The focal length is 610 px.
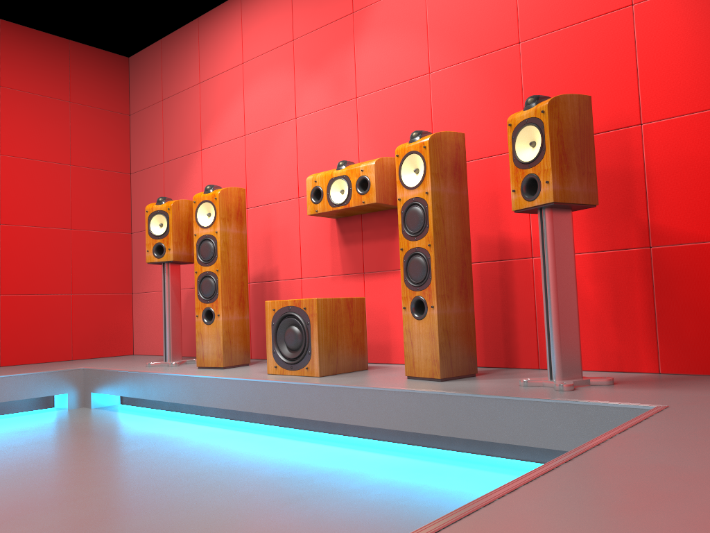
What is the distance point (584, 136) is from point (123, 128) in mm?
4056

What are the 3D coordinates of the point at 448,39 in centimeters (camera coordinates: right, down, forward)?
(47, -115, 311)

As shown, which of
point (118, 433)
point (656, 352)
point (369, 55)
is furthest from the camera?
point (369, 55)

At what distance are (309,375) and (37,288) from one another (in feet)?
8.93

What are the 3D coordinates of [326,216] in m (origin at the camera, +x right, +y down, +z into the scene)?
(-0.16, -0.28, 3.50)

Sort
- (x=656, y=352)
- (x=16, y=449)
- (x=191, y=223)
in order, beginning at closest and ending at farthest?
(x=656, y=352), (x=16, y=449), (x=191, y=223)

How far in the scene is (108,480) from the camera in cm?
212

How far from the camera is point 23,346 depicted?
4.40 metres

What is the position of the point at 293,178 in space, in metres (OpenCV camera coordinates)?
(-0.38, -0.55, 3.83)

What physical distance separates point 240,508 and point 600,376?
148 cm

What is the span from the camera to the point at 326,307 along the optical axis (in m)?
2.86

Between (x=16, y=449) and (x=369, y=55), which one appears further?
(x=369, y=55)

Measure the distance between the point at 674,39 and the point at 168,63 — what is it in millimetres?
3682

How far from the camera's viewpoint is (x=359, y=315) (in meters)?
3.03

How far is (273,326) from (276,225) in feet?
3.55

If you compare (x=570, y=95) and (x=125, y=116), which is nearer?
(x=570, y=95)

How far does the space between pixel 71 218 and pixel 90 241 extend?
23 centimetres

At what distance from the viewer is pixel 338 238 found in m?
3.57

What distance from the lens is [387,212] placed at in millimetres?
3337

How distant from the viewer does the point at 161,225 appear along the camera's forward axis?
12.6 ft

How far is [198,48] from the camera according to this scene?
4537 mm

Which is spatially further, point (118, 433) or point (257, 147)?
point (257, 147)

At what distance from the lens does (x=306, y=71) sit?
149 inches
